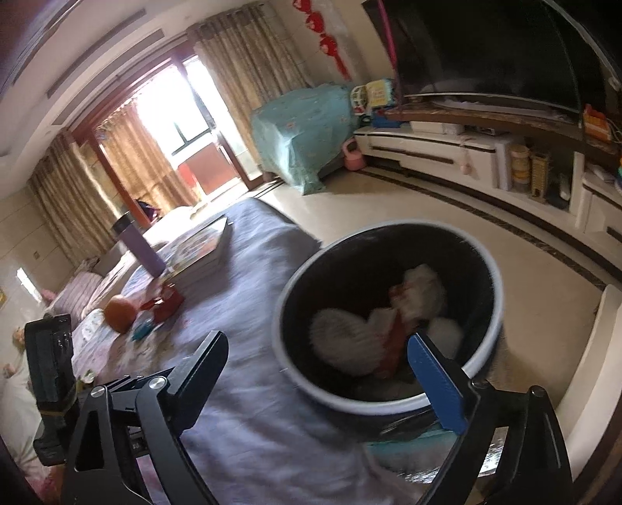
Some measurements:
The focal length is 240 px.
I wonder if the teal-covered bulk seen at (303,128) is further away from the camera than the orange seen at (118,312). Yes.
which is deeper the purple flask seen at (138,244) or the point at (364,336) purple flask seen at (138,244)
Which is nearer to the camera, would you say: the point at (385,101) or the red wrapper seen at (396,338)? red wrapper seen at (396,338)
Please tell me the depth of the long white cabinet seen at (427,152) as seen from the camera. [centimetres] 102.0
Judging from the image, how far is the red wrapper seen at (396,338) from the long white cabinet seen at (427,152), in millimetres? 1124
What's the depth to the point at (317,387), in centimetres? 15.6
